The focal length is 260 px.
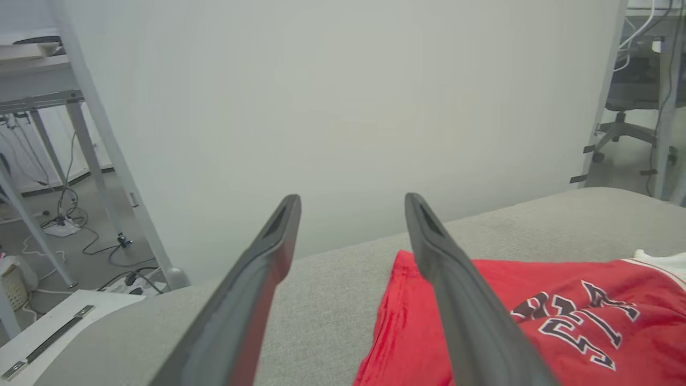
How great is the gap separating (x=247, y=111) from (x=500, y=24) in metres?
0.543

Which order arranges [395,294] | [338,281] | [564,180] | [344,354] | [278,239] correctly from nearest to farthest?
[278,239] → [344,354] → [395,294] → [338,281] → [564,180]

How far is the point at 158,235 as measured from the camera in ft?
1.845

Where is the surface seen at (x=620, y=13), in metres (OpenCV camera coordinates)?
(0.612, -0.378, 0.527)

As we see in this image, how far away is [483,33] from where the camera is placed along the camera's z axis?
526mm

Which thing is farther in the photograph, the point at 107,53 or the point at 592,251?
the point at 107,53

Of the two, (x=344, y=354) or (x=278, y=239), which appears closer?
(x=278, y=239)

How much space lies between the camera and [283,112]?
0.514 m

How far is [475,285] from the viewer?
0.068m

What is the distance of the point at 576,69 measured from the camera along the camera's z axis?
57.6 cm

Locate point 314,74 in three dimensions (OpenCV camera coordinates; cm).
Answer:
(-5.3, -21.1, 49.7)

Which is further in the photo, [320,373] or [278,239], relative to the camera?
[320,373]

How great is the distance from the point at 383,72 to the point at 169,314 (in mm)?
534

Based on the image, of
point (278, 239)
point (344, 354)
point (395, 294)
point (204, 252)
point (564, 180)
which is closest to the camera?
point (278, 239)

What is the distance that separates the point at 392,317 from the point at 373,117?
0.394m

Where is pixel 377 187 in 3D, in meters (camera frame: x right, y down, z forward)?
(0.082, 0.007, 0.616)

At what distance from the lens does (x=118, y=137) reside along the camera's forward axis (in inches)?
18.79

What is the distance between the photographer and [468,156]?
626 mm

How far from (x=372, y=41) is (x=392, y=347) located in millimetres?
495

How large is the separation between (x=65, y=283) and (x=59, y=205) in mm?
850

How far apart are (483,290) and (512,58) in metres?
0.661

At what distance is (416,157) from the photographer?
0.606 meters

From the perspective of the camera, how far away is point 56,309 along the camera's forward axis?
1.929ft
